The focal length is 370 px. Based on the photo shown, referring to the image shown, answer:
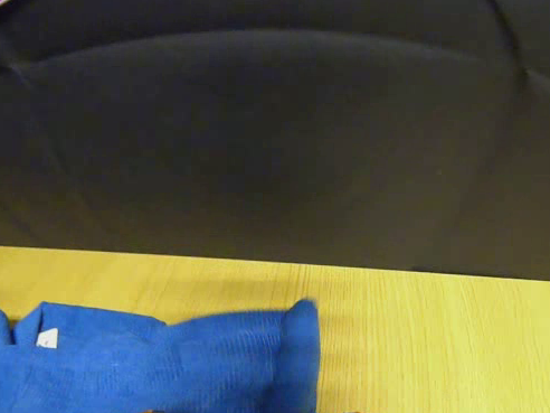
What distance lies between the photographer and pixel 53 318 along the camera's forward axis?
0.282m

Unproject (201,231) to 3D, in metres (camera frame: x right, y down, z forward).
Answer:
(-0.069, 0.025, 0.334)

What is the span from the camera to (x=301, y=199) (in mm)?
289

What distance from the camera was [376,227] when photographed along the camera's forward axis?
0.300m

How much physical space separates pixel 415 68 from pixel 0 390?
1.403 ft

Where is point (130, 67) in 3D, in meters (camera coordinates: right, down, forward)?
(-0.094, -0.114, 0.217)

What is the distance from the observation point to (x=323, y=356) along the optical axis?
24.9 centimetres

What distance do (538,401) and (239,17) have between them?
371 mm

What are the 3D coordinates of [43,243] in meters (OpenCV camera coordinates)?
(-0.298, 0.039, 0.391)

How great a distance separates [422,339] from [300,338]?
106mm

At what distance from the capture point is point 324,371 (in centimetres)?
23.7

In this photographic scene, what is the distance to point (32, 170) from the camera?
0.295 metres

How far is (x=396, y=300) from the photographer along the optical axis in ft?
0.979

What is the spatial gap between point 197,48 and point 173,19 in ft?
0.092

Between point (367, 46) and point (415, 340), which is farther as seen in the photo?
point (415, 340)

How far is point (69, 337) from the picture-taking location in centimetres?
26.3

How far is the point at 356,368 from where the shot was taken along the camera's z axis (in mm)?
237

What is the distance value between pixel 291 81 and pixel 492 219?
206 mm

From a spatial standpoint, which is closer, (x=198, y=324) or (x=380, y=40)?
(x=380, y=40)

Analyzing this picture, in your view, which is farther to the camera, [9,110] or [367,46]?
[9,110]

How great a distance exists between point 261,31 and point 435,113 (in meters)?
0.122
